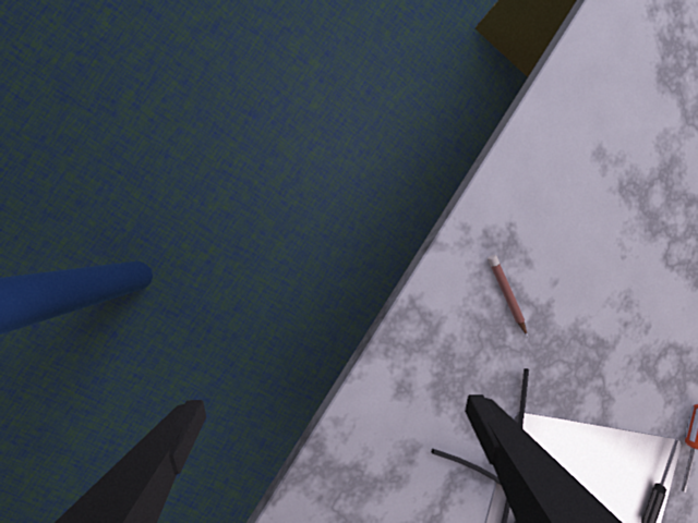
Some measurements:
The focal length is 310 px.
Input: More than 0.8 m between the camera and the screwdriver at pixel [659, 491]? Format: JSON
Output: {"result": false}
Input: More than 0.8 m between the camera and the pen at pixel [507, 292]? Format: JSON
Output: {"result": false}
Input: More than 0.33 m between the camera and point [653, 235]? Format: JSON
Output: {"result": true}
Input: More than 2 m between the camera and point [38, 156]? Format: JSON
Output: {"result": false}
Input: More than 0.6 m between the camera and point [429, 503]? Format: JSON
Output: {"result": false}
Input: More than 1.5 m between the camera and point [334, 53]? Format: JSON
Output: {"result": false}
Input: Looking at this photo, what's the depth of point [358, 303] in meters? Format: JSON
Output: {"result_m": 1.095}
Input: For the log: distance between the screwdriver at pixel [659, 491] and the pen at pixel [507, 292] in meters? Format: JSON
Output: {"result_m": 0.386}
